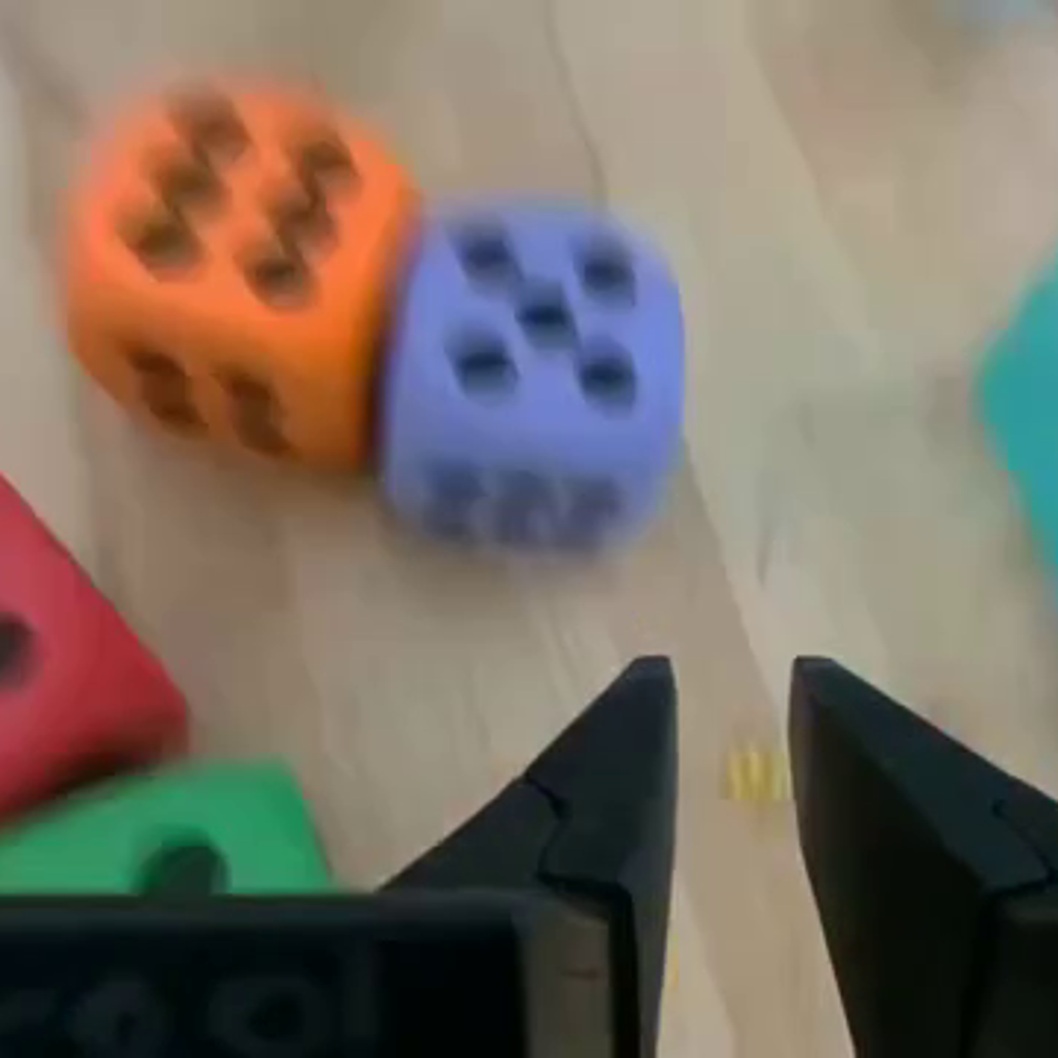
For a two-finger grasp, how wide is the purple die at (536, 342), in centimeters? -> 7.9 centimetres
Give the depth of the purple die at (536, 342) relative to the camera. Report lengths in centimeters. -> 25.0 centimetres
